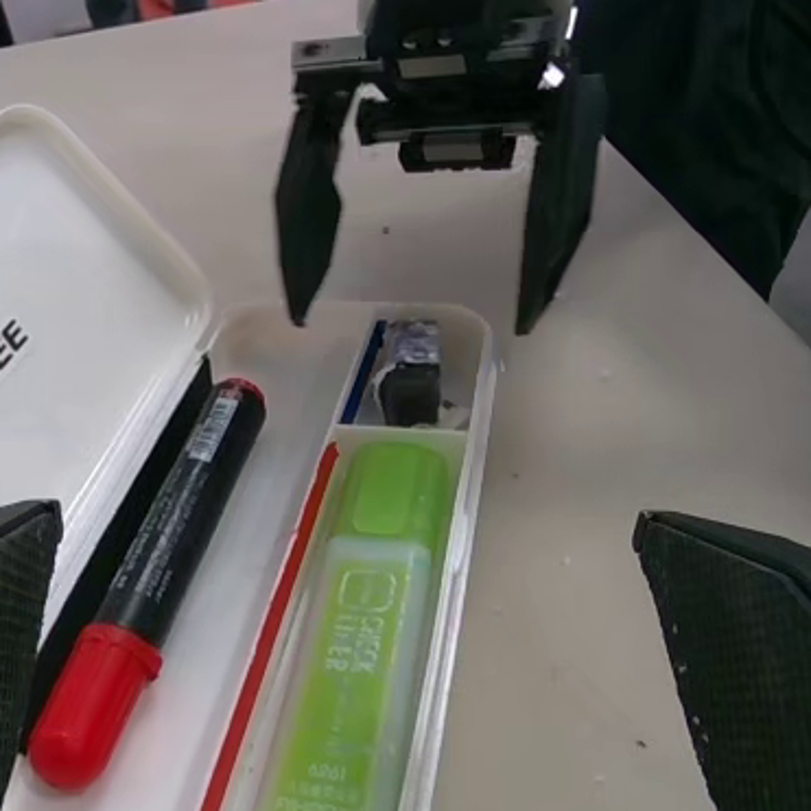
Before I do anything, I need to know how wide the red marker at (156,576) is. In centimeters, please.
1.6 cm.

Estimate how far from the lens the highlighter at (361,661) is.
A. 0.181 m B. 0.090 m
A

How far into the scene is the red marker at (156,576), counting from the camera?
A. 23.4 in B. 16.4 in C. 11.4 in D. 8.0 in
D

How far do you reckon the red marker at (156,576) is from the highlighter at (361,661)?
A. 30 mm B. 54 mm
B

